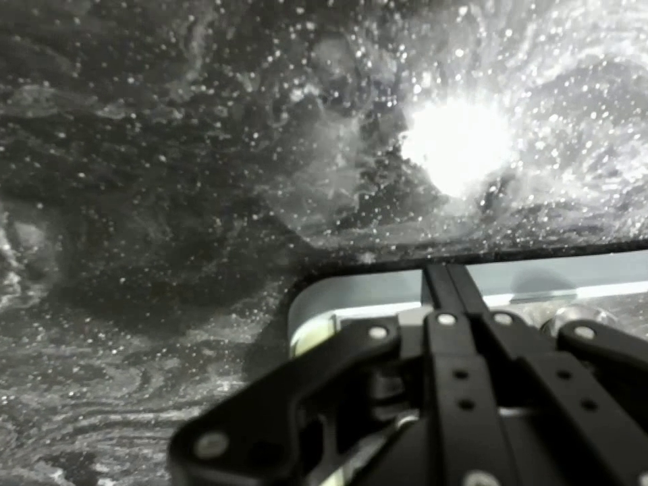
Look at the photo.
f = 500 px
The distance from the camera to the spot at [509, 77] comes out to 16 cm.
Looking through the camera, the spot at [449, 198] is about 20 cm away.
In camera coordinates, the spot at [626, 430] has a depth of 8 cm.
Of the spot at [88, 189] and the spot at [543, 448], the one with the larger depth is the spot at [88, 189].
The distance from the camera to the spot at [30, 163] comes out to 17 cm.
Between the spot at [543, 448] and the spot at [509, 77], the distance is 12 cm.
A straight line from the spot at [449, 198] to the spot at [626, 430] would be 13 cm long.
